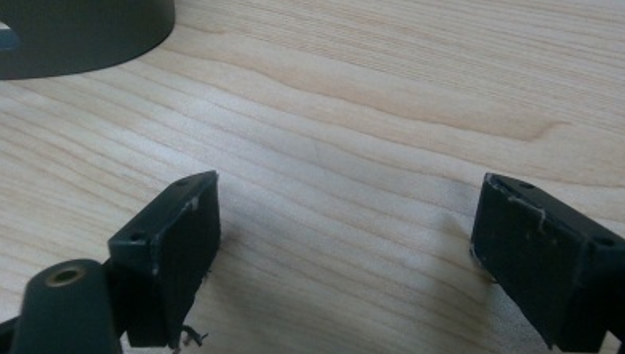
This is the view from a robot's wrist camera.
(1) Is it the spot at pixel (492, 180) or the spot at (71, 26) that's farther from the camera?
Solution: the spot at (71, 26)
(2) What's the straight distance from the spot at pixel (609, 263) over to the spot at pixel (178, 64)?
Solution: 18.9 cm
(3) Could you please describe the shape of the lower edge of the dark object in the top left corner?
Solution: Its lower edge is curved, like part of a rounded base.
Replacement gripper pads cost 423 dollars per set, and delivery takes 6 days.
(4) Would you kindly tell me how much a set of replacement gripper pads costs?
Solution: A set of replacement gripper pads costs 423 dollars.
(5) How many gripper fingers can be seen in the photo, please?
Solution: There are two gripper fingers in view.
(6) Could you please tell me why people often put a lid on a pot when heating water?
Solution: A lid keeps the heat in, so the water boils sooner.
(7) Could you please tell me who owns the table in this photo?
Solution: Sorry, the photo can't tell me that.
